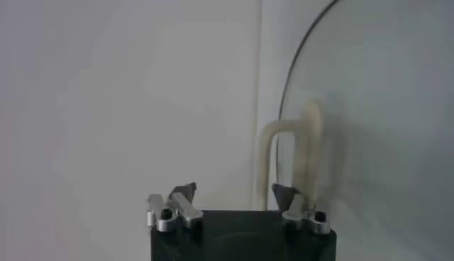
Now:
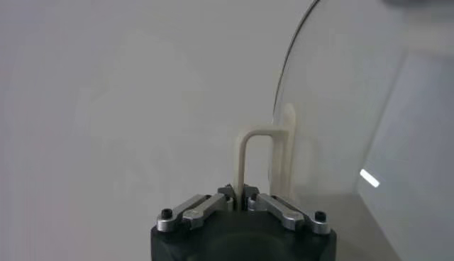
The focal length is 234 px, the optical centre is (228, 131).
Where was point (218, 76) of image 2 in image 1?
[46, 83]
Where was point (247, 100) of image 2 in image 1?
[88, 110]
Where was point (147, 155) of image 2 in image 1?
out of view
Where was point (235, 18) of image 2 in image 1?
[50, 12]
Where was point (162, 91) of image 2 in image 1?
out of view
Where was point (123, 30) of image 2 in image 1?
out of view
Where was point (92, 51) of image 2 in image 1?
out of view
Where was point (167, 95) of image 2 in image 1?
out of view
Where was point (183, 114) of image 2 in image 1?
[9, 136]
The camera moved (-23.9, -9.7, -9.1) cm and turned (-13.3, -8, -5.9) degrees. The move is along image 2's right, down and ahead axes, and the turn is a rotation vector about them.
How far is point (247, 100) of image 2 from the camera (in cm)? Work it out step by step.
Same point in image 1: (88, 110)
Lens distortion: small
Corrected for the turn = (88, 110) rotated by (13.3, 8, 5.9) degrees = (129, 44)
Shift in x = 129 - 247 = -118 px
Pixels from centre = 129 - 228 = -99 px
Depth = (focal length * move right - pixels from centre * move ahead) / shift = (234 * (-23.9) - (-99) * (-9.1)) / (-118) = (-5592.6 - 900.9) / (-118) = -6493.5 / (-118) = 55.0 cm
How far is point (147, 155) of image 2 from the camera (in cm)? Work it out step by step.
Same point in image 1: out of view, so can't triangulate
Depth by eye: about 62.4 cm
